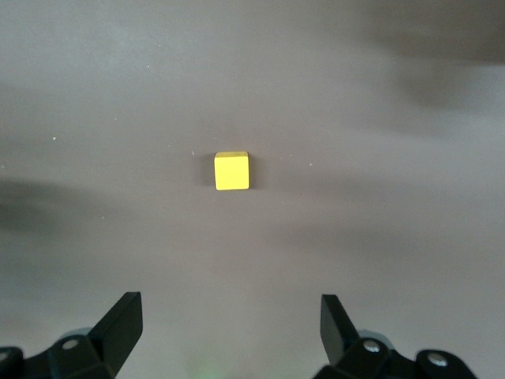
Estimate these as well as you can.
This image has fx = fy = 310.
is the yellow block thinner than 100 mm across
A. Yes
B. No
Answer:
A
How far is the yellow block from me, looking through this camera?
A. 103 mm
B. 214 mm
C. 934 mm
D. 447 mm
Answer:
D
